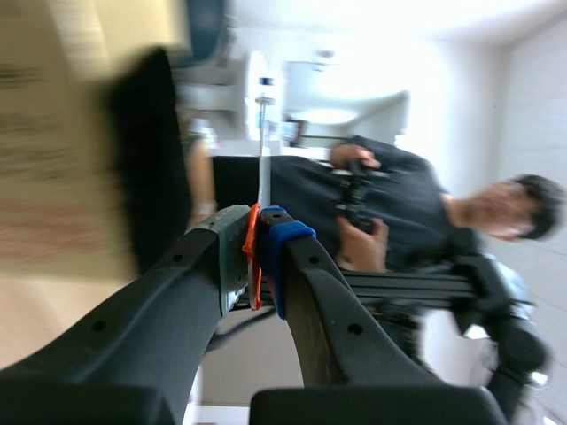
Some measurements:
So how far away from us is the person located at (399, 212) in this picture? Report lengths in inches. 40.1 in
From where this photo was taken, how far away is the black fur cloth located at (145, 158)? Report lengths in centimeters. 13.1 cm
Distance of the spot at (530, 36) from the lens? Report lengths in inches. 87.4 in
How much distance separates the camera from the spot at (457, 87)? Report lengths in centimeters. 247.9 cm
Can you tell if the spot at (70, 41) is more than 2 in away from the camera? yes
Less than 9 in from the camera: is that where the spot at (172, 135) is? yes
